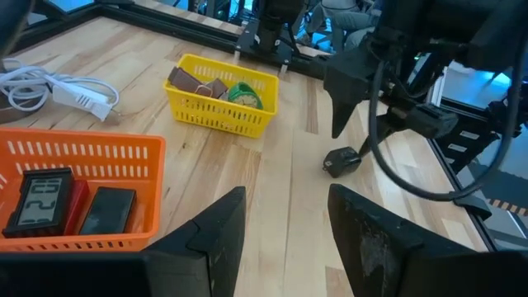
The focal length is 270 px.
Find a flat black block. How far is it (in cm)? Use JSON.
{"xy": [103, 209], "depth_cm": 24.1}
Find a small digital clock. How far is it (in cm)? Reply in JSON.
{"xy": [40, 200], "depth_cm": 22.0}
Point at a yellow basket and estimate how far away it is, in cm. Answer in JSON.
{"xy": [223, 104], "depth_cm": 35.1}
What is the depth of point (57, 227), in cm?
21.1
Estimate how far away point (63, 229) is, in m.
0.218
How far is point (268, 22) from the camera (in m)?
0.550
